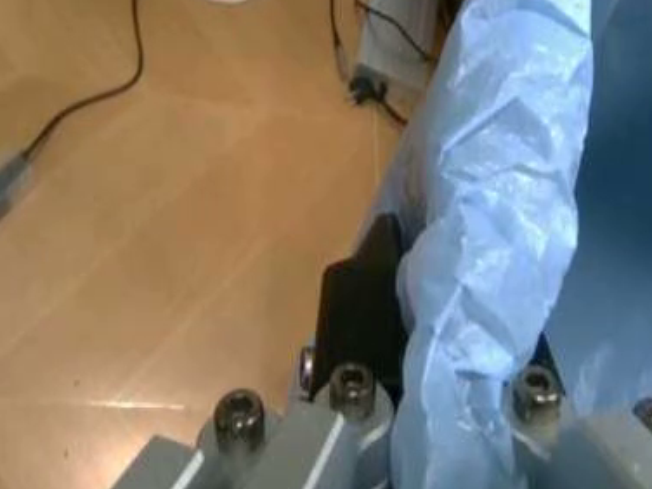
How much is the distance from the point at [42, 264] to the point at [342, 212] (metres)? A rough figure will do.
It's about 0.47 metres.
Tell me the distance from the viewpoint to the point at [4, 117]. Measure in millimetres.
About 921 millimetres.
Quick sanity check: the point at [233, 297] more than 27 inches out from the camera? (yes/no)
yes
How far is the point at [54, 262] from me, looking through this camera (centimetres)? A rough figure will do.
Maybe 87 centimetres.
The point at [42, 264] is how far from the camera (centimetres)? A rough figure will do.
Estimated at 86 centimetres.
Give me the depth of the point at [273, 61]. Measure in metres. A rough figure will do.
Roughly 1.05 metres from the viewpoint.
